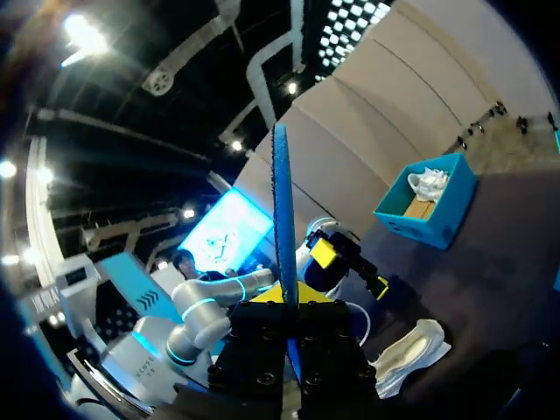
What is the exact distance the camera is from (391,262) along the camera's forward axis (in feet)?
2.096

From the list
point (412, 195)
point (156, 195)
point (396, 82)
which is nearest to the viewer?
point (412, 195)

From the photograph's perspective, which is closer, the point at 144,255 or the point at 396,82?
the point at 396,82

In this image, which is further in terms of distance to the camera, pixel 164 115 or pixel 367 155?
pixel 164 115

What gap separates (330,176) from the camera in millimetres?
1910

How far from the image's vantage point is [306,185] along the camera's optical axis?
78.20 inches

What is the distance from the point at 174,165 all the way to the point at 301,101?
433.2 centimetres

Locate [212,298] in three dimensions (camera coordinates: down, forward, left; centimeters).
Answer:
(24.0, 45.4, 23.1)

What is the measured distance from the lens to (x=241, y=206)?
1.994m

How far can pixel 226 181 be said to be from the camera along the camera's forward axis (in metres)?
5.691

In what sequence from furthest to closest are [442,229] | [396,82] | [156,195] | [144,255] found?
1. [144,255]
2. [156,195]
3. [396,82]
4. [442,229]

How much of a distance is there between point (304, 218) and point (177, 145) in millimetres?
4133

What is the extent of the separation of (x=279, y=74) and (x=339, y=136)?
175.39 inches

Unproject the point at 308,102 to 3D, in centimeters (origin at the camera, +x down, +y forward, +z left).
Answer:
(-121.7, 172.6, -17.0)

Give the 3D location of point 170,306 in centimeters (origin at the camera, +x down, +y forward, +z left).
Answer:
(136.1, 204.6, 182.3)

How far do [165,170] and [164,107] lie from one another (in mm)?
1939

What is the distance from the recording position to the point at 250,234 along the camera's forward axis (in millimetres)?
1964

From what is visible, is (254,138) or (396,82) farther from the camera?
(254,138)

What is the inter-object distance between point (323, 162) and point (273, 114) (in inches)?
171.81

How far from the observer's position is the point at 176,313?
2.074m

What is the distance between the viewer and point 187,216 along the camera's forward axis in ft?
17.829

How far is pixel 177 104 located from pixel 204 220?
321.9 centimetres

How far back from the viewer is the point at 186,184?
16.778ft
